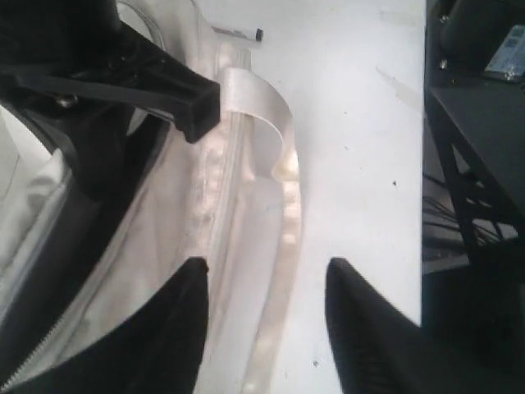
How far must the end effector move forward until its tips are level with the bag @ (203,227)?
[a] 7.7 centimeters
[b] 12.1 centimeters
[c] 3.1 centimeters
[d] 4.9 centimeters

b

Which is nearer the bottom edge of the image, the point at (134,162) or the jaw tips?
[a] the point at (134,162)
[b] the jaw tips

b

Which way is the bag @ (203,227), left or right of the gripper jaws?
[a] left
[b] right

a

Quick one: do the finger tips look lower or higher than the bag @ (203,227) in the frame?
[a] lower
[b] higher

a

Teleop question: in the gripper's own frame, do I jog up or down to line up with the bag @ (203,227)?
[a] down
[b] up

a

